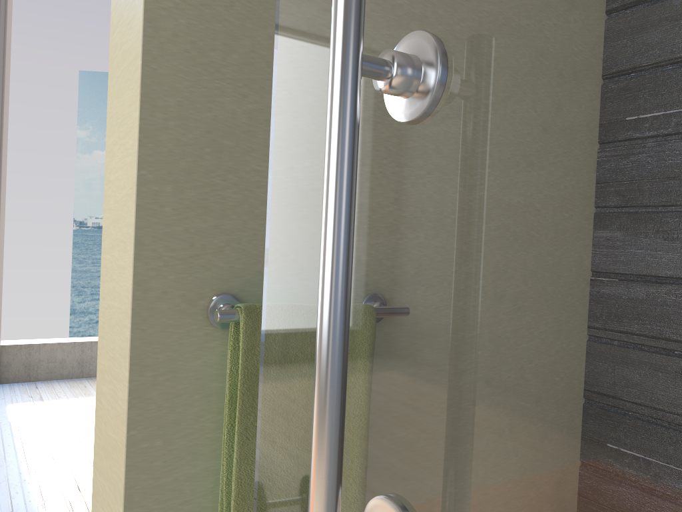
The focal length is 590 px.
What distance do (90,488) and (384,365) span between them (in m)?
2.50

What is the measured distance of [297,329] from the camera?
40 cm

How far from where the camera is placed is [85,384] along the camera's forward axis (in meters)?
4.03

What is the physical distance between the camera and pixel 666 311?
0.63ft

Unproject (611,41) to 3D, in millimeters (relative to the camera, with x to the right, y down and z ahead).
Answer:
(97, -77, 212)

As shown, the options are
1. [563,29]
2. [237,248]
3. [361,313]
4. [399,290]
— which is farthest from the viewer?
[237,248]

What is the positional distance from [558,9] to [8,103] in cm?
435

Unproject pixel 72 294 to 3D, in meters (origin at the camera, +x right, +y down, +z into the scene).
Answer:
(-14.83, 2.12, 32.67)

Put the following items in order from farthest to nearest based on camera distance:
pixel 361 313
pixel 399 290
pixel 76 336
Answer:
pixel 76 336 > pixel 361 313 > pixel 399 290

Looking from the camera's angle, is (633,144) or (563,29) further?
(563,29)

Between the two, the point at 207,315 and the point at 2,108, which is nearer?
the point at 207,315

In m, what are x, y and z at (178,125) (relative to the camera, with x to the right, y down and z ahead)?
(-0.20, -0.16, 0.72)

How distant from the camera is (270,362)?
0.44 metres

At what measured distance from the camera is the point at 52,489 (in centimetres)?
238

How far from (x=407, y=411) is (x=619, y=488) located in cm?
12

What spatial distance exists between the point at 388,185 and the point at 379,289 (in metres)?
0.06

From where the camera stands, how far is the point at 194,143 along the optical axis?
2.41 ft

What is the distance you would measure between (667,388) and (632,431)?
0.07 ft

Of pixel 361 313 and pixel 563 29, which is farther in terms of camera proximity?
pixel 361 313

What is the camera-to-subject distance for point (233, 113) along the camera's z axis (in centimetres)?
76

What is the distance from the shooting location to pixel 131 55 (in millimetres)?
740

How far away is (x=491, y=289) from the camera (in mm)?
255

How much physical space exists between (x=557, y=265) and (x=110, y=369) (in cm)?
71
